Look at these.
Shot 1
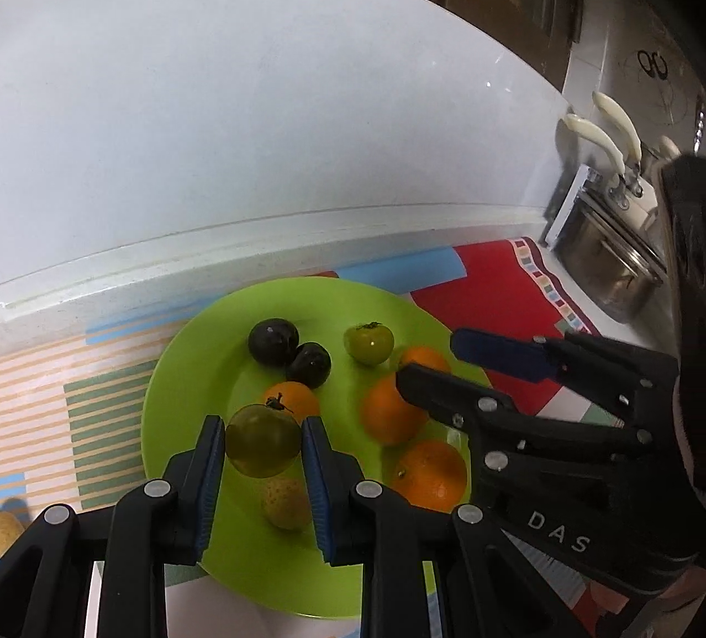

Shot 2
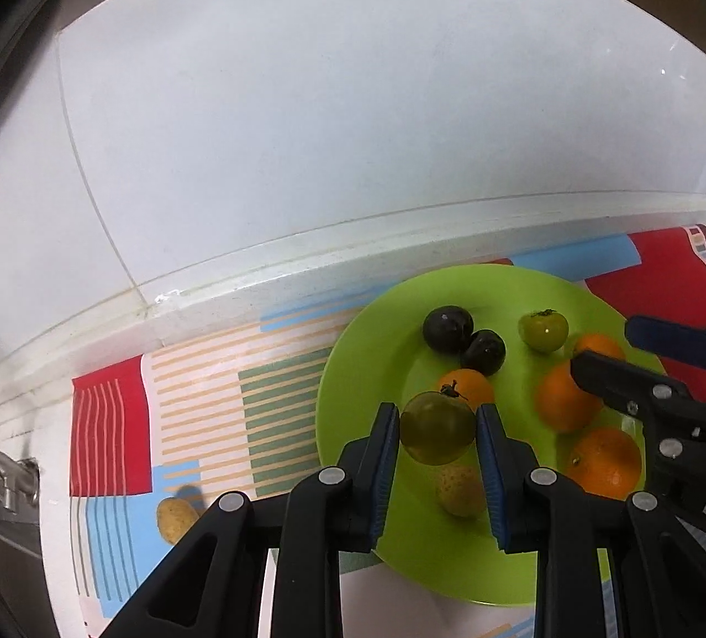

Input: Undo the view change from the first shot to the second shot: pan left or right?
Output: Right.
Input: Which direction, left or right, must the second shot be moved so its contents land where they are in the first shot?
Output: Left.
